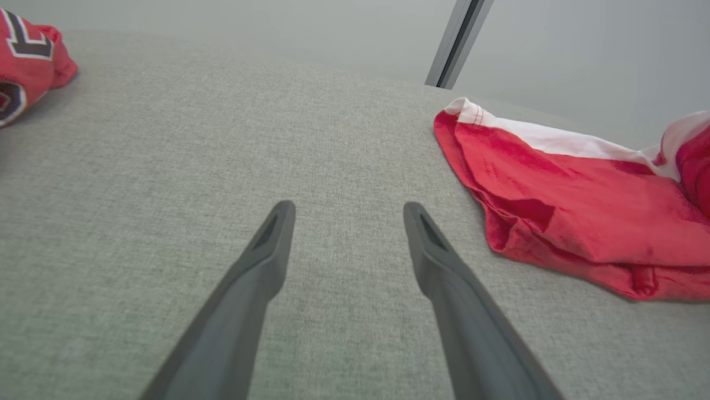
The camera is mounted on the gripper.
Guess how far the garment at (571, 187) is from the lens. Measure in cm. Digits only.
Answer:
21.3
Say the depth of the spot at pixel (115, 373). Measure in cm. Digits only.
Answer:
10.0
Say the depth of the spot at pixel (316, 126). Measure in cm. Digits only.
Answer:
22.0
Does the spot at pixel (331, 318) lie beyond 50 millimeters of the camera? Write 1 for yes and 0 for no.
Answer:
1
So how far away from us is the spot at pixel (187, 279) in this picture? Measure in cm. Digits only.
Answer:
12.6
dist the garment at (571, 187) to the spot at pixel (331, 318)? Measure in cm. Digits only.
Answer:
20.5
